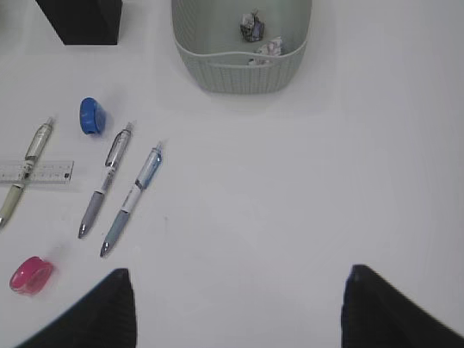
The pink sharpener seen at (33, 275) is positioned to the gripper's left.
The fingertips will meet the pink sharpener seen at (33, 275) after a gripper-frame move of 8.1 in left, 7.5 in down and 10.7 in forward.
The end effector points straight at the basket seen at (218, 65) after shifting 0.5 in left and 0.2 in up.
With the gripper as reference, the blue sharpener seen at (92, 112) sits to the left.
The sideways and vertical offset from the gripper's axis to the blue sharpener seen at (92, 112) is 6.3 in left and 2.0 in down.
